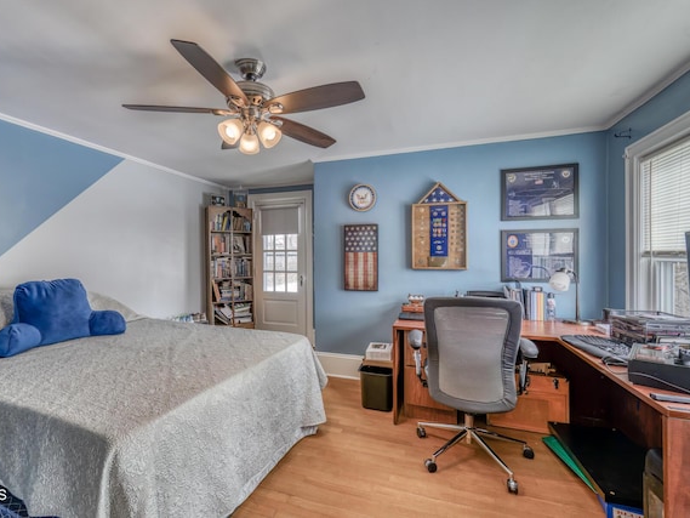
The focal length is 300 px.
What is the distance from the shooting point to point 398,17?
4.40ft

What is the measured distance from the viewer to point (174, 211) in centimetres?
354

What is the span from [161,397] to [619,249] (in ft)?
10.6

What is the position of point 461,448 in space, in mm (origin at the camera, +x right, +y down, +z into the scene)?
(781, 1284, 2066)

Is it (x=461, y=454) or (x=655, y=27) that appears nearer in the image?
(x=655, y=27)

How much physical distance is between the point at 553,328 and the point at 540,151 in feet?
5.03

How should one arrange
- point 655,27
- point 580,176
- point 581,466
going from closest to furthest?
point 655,27 → point 581,466 → point 580,176

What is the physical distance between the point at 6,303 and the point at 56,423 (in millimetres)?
1593

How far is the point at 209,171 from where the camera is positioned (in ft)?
11.9

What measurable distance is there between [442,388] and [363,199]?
1.96 meters

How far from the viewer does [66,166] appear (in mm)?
2462

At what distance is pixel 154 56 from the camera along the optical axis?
1.51 metres

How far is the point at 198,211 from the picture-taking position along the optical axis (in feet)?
12.9

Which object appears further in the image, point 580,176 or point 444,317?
point 580,176

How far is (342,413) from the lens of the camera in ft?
8.14

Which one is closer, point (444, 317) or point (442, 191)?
point (444, 317)

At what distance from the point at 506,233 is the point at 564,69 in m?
1.34

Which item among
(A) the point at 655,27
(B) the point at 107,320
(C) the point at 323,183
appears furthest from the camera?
(C) the point at 323,183

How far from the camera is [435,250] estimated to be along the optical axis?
2950 mm

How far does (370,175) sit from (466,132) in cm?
96

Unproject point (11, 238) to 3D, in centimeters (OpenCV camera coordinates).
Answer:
(-255, -16, 215)

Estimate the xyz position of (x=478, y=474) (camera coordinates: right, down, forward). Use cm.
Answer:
(79, 128, 181)

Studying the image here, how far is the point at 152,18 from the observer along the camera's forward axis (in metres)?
1.27
